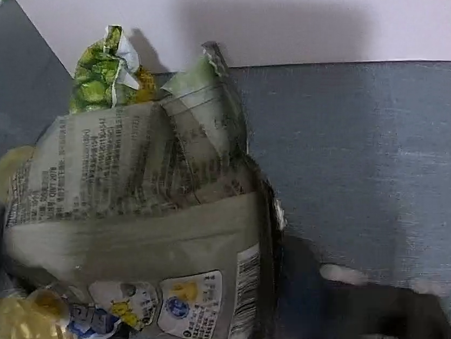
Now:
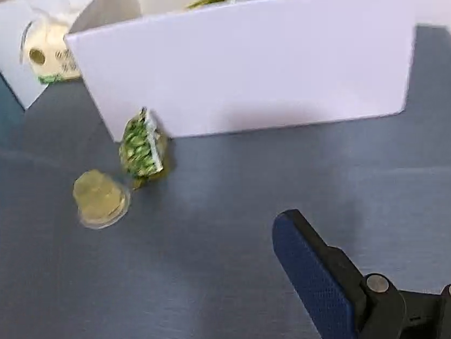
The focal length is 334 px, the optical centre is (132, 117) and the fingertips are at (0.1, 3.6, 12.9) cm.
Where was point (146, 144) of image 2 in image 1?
[110, 98]
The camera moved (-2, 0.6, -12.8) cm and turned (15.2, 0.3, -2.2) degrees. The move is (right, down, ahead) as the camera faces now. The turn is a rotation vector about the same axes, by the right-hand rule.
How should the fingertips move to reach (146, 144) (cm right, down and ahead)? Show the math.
Match in image 1: (110, 98)
Lens distortion: small
Corrected for the turn = (110, 98) rotated by (-15.2, -0.3, 2.2) degrees = (107, 187)
Disparity in y = 187 - 144 = 43 px
Pixels from centre = 187 - 117 = 70 px
Depth = (focal length * move down - pixels from centre * move ahead) / disparity = (334 * 0.6 - 70 * (-12.8)) / 43 = (200.4 - (-896)) / 43 = 1096.4 / 43 = 25.5 cm
Right of the camera = (x - centre x) * depth / focal length = (146 - 132) * 25.5 / 334 = 1.1 cm
Down from the camera = (y - centre y) * depth / focal length = (144 - 117) * 25.5 / 334 = 2.1 cm
Offset = (right, down, depth) - fingertips = (1.1, 2.1, 25.5) - (0.1, 3.6, 12.9) = (1.0, -1.5, 12.6) cm
Between the fingers? no
